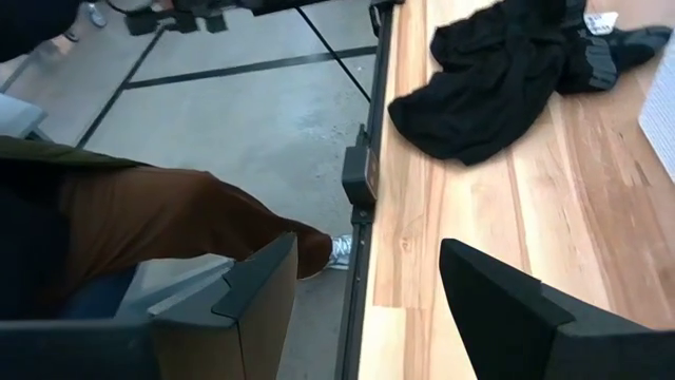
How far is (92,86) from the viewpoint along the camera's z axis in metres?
2.38

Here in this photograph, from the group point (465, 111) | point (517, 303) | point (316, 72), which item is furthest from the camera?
point (316, 72)

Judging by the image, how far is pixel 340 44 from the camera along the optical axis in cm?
178.9

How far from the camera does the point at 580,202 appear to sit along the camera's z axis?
30.6cm

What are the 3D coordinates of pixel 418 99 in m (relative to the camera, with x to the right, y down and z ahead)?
(0.092, -0.109, 0.402)

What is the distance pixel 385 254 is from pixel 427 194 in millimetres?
79

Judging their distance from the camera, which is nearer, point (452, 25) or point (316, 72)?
point (452, 25)

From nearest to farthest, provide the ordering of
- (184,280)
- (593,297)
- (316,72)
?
(593,297)
(184,280)
(316,72)

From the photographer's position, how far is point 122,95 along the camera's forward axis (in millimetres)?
2175

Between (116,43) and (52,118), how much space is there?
2.622 feet

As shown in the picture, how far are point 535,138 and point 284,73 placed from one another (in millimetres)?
1623

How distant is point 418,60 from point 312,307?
2.701 ft

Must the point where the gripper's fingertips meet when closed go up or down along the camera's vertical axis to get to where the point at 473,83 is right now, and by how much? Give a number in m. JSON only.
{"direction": "up", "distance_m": 0.140}

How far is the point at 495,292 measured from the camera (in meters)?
0.08

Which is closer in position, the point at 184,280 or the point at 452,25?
the point at 452,25

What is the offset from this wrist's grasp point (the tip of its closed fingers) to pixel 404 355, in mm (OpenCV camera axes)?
(41, 113, 166)

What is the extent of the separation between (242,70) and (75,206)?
1.54 m

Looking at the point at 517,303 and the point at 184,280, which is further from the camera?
the point at 184,280

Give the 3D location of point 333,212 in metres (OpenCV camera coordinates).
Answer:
(-0.023, 0.073, 1.225)

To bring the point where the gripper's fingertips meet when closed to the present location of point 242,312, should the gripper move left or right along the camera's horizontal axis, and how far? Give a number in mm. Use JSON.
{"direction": "left", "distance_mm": 28}

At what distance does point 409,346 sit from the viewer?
27.8 centimetres

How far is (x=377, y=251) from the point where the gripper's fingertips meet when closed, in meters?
0.23

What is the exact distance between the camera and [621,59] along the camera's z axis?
14.16 inches

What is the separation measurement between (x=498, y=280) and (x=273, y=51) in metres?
2.07

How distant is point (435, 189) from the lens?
354 millimetres

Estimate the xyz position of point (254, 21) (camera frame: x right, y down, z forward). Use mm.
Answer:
(-555, -1106, 2200)

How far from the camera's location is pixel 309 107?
5.190 feet
